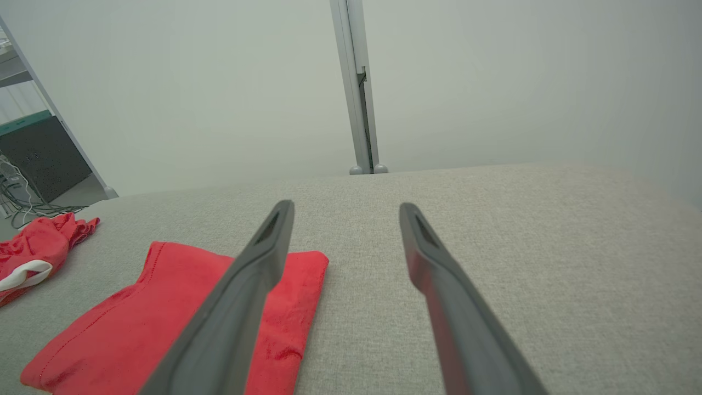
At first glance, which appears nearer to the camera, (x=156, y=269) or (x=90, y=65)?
(x=156, y=269)

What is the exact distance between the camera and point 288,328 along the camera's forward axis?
0.201m

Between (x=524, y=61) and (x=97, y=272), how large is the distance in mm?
822

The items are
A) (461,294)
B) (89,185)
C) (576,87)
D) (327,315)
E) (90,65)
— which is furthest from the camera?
(89,185)

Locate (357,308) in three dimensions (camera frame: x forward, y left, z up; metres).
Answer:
(0.232, -0.007, -0.100)

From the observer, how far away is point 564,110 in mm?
584

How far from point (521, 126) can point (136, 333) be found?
76.1cm

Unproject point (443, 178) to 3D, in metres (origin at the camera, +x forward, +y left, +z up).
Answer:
(0.407, -0.144, 0.024)

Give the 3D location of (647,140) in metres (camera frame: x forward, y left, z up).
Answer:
(0.576, -0.684, 0.121)

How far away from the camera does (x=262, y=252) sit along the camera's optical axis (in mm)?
79

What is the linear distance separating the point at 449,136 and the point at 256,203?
49.4 centimetres

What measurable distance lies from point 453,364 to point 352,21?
0.659 m

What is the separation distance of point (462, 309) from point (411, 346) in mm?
161

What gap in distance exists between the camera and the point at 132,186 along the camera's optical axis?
3.170 feet

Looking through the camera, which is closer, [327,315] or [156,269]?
[327,315]

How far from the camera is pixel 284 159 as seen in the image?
787mm

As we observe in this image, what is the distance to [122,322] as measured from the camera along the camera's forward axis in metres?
0.222

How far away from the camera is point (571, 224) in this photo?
0.918 feet

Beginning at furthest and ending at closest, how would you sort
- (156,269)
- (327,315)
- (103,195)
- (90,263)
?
1. (103,195)
2. (90,263)
3. (156,269)
4. (327,315)

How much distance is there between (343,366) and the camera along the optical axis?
195 mm

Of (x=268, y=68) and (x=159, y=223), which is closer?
(x=159, y=223)

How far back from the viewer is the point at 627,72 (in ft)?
1.699

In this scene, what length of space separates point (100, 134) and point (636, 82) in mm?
1471
